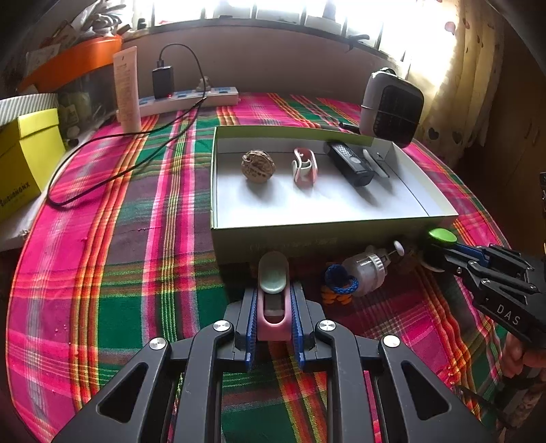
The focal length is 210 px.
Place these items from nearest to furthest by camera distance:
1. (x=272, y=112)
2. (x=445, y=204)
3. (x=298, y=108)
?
(x=445, y=204) < (x=272, y=112) < (x=298, y=108)

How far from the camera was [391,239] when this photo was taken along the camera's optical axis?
0.506 ft

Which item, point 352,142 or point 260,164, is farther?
point 352,142

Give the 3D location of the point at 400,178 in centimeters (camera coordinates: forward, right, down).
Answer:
(24.5, 17.6, -7.3)

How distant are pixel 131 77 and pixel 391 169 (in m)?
0.403

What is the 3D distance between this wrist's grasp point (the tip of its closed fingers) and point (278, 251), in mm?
23

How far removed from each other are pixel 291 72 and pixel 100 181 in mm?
561

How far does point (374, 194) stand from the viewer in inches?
8.29

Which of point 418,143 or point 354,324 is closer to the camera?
point 354,324

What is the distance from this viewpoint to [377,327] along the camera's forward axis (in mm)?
119

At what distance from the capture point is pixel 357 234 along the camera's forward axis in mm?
139

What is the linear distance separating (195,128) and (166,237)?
0.671 feet

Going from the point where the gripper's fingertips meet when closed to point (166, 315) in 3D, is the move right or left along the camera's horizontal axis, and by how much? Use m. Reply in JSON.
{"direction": "left", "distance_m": 0.065}

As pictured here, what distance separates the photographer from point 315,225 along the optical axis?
0.400ft

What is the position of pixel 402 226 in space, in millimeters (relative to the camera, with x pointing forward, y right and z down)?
(142, 101, -4)

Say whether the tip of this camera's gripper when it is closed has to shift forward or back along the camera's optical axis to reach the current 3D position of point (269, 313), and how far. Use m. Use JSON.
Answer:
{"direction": "back", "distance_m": 0.029}

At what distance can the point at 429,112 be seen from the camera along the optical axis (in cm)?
54.3

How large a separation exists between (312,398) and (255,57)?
66.4 centimetres

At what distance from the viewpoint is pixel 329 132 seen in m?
0.226

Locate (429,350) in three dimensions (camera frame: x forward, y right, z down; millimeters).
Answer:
(106, 118, 90)

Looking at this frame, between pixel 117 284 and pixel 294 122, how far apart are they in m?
0.329

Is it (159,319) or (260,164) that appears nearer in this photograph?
(159,319)

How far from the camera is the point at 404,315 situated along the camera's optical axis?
12.6 cm

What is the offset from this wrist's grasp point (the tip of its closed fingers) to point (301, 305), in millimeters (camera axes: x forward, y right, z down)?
(-38, 13, -1)

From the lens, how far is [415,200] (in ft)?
0.721

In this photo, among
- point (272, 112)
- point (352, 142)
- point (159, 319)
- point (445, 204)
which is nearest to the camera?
point (159, 319)

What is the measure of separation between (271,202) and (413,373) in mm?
159
